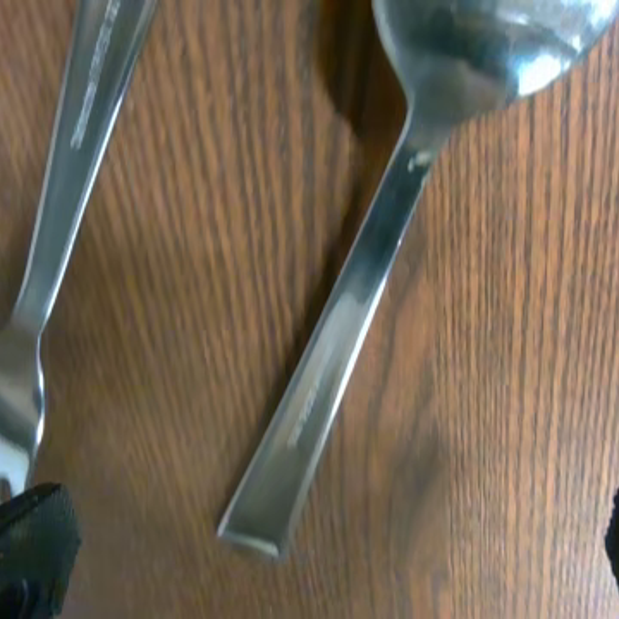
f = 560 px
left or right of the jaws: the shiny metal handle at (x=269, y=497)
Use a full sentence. Relative to my fingers, the shiny metal handle at (x=269, y=497) is on my left.
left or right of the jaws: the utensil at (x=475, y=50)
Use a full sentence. Relative to my fingers, the utensil at (x=475, y=50) is on my right.
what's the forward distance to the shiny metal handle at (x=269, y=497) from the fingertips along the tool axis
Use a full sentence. The along-axis distance from the fingertips to the shiny metal handle at (x=269, y=497) works out to 0.042 metres.
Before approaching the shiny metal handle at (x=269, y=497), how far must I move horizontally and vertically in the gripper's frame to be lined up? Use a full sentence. To center the shiny metal handle at (x=269, y=497) on the tool axis, the gripper moves 0.018 metres to the left and 0.037 metres down.
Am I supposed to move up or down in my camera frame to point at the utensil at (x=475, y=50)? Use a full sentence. Aiming the end effector at the utensil at (x=475, y=50) requires, in the camera image, a move up.
